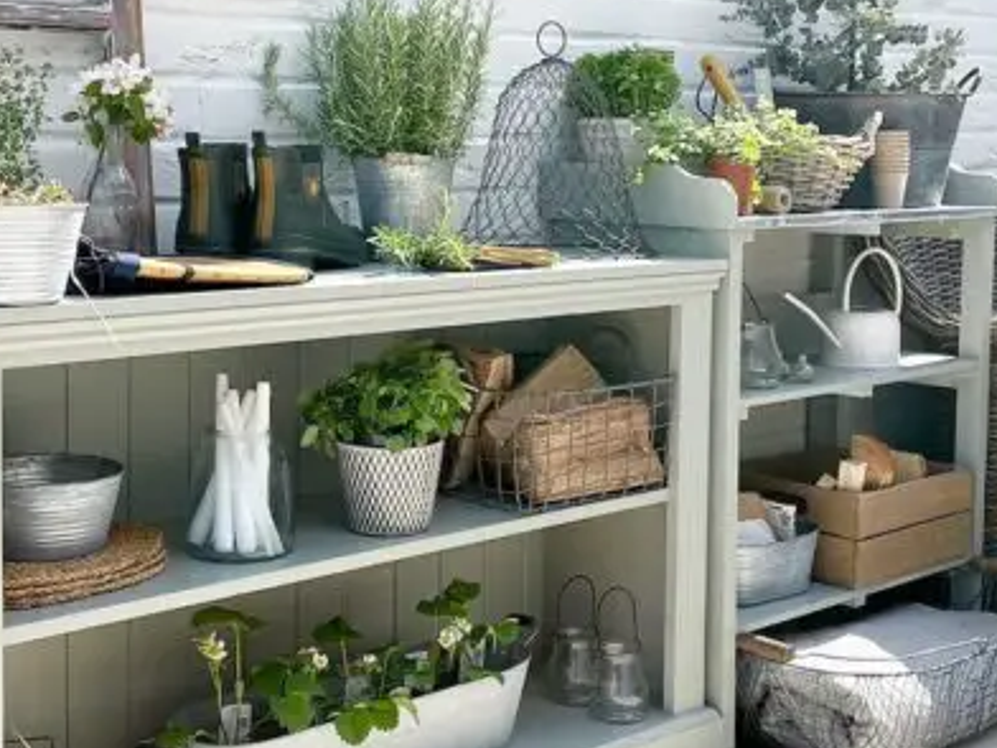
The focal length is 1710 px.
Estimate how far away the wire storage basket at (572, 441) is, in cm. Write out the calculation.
Edge pixels: (478, 461), (661, 437)
Physical span ≈ 28.0 cm
Span in the image = √((661 − 478)² + (461 − 437)²) = 185 px
Distance = focal length × physical span / span in the image = 1710 × 28.0 / 185 = 258.8 cm
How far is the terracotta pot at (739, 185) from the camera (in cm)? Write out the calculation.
Edge pixels: (709, 159), (751, 212)
Physical span ≈ 11.0 cm
Span in the image = √((751 − 709)² + (212 − 159)²) = 68 px
Distance = focal length × physical span / span in the image = 1710 × 11.0 / 68 = 276.6 cm
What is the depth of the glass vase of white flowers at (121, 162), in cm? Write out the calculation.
Edge pixels: (111, 58), (138, 251)
Physical span ≈ 25.6 cm
Span in the image = √((138 − 111)² + (251 − 58)²) = 195 px
Distance = focal length × physical span / span in the image = 1710 × 25.6 / 195 = 224.5 cm
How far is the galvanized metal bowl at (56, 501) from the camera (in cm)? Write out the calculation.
Edge pixels: (2, 505), (118, 505)
Physical span ≈ 14.2 cm
Span in the image = 118 − 2 = 116 px
Distance = focal length × physical span / span in the image = 1710 × 14.2 / 116 = 209.3 cm
